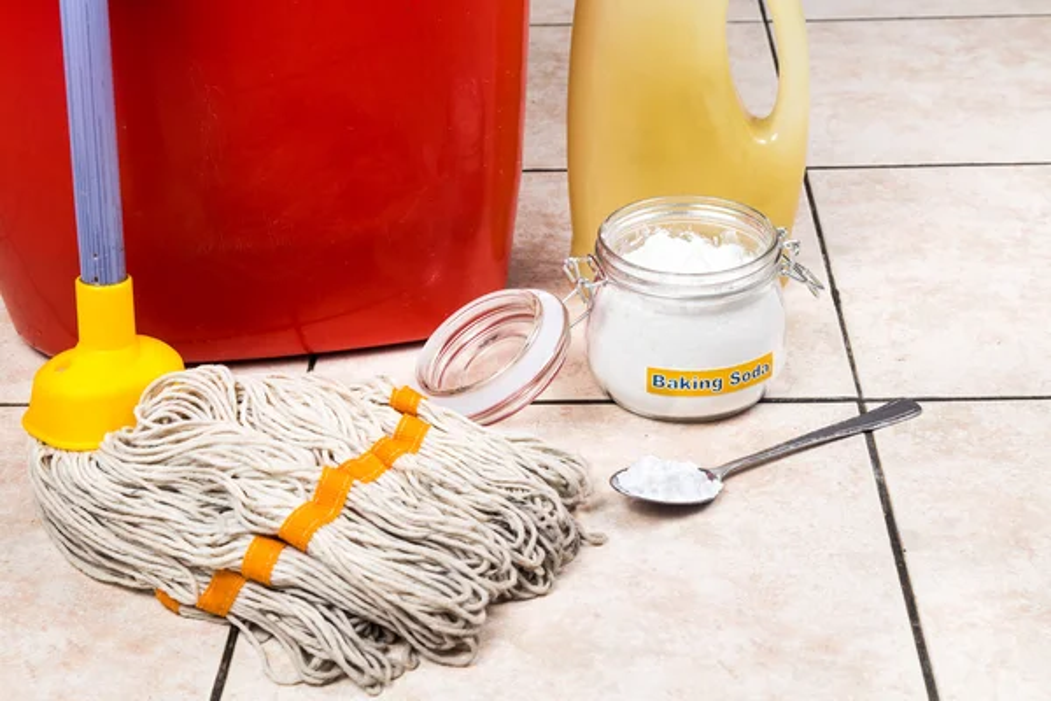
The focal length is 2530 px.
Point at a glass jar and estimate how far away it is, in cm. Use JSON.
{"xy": [629, 325], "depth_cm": 125.4}
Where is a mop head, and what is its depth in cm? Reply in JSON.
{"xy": [319, 519], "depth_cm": 112.7}
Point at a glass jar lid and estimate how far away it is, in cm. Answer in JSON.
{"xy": [496, 354], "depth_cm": 133.6}
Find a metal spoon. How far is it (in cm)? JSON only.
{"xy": [785, 449], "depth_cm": 124.1}
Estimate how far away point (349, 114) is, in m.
1.248
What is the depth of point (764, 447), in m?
1.254
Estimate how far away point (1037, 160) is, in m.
1.551
